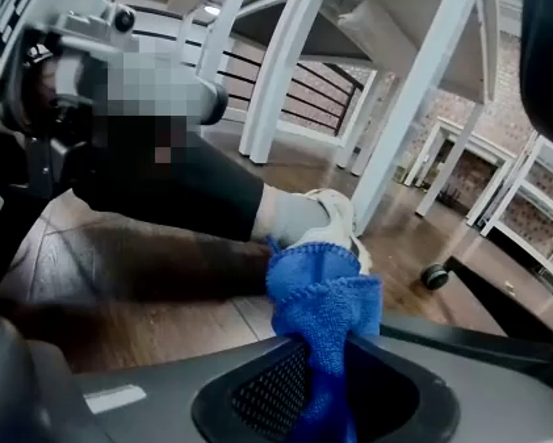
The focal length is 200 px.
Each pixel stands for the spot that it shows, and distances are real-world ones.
how far away is the spot at (502, 242) from the spot at (164, 331)
251.3 cm
how far away is the spot at (297, 118) from the spot at (334, 398)
275.4 cm
how far away is the spot at (163, 256) from the spot at (243, 75)
205.2 cm
farther from camera: the spot at (502, 242) or the spot at (163, 256)?
The spot at (502, 242)
I'm trying to figure out if the spot at (243, 75) or the spot at (297, 118) is closer to the camera. Which?
The spot at (243, 75)
Between the spot at (334, 398) and the spot at (339, 136), which is further from where the shot was taken?
The spot at (339, 136)
Tell me the distance from the viewpoint to the spot at (164, 331).
20.7 cm
